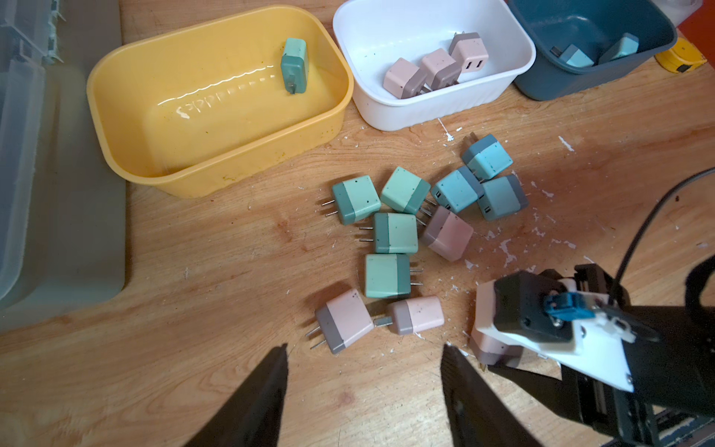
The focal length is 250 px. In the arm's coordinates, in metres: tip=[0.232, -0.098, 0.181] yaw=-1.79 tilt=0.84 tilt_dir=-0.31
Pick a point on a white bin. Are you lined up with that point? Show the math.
White bin: at (383, 30)
Where the gripper would land if it went straight down: (346, 336)
Offset right in the picture: about 0.047 m
Offset up in the picture: about 0.380 m
Picture right, in the arm's axes = (cos(yaw), sin(yaw)) = (cos(-1.79), sin(-1.79)) = (-0.217, -0.976)
Picture up, in the arm's axes = (-sin(yaw), cos(yaw)) = (0.976, -0.217)
Move = offset right * picture right + offset up * picture up = 0.047 * (-0.217, -0.976) + 0.380 * (0.976, -0.217) = (0.361, -0.128) m
New position = tip + move = (0.232, -0.098) + (0.361, -0.128) = (0.593, -0.226) m
Distance to move = sqrt(0.361^2 + (-0.128)^2) = 0.383 m
Lined up (within 0.02 m)? 0.383 >= 0.02, so no
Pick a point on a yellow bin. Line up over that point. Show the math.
Yellow bin: at (197, 117)
Where the gripper would land if it went straight down: (346, 336)
Offset right in the picture: about -0.189 m
Offset up in the picture: about 0.235 m
Picture right, in the arm's axes = (cos(yaw), sin(yaw)) = (cos(-1.79), sin(-1.79)) = (-0.217, -0.976)
Picture up, in the arm's axes = (-sin(yaw), cos(yaw)) = (0.976, -0.217)
Move = offset right * picture right + offset up * picture up = -0.189 * (-0.217, -0.976) + 0.235 * (0.976, -0.217) = (0.270, 0.133) m
New position = tip + move = (0.232, -0.098) + (0.270, 0.133) = (0.502, 0.035) m
Distance to move = sqrt(0.270^2 + 0.133^2) = 0.301 m
Already lined up (within 0.02 m)? 0.301 >= 0.02, so no
